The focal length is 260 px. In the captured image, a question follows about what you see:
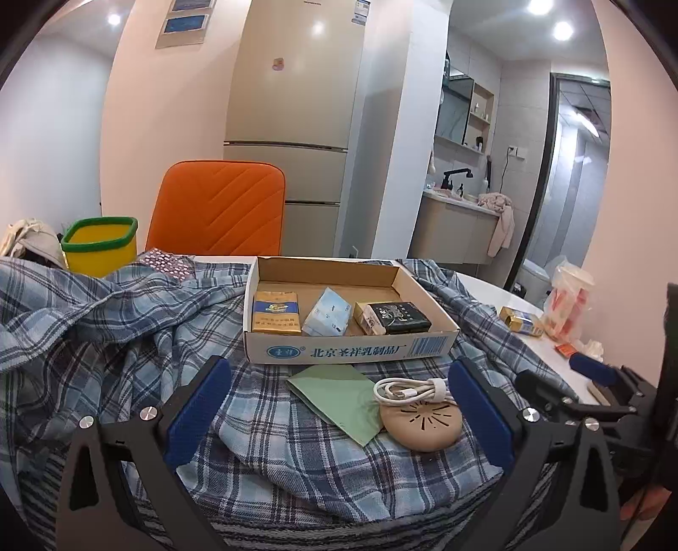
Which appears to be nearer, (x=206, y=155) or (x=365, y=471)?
(x=365, y=471)

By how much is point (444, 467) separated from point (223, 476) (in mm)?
181

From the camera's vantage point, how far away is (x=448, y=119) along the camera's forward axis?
1543 millimetres

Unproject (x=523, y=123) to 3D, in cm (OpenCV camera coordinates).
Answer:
(150.1, -129.2, 140.7)

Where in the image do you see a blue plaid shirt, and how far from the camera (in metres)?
[128,322], 0.203 metres

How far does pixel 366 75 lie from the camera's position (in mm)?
1281

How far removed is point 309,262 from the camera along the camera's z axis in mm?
402

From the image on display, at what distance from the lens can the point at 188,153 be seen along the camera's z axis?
120.3cm

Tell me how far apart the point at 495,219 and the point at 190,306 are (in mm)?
1898

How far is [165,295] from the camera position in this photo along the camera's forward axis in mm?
289

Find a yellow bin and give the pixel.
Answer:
[99,246]

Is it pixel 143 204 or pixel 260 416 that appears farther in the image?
pixel 143 204

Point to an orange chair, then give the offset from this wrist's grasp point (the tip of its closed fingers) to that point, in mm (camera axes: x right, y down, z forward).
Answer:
[215,208], offset (-273, -200, 388)

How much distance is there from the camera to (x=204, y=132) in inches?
46.29

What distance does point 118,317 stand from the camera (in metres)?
0.194

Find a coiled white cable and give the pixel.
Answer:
[409,389]

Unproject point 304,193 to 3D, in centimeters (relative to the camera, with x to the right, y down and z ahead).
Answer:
(-14.5, -38.3, 106.5)

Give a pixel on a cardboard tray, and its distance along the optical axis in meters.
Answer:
(351, 349), 0.255 meters

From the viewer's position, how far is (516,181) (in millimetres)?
1604

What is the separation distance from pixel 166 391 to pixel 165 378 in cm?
1.5

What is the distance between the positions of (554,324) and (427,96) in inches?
49.35

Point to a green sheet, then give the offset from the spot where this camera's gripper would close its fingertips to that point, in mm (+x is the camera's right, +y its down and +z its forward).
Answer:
[340,396], offset (2, 72, 99)

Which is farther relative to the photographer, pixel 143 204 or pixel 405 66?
pixel 143 204
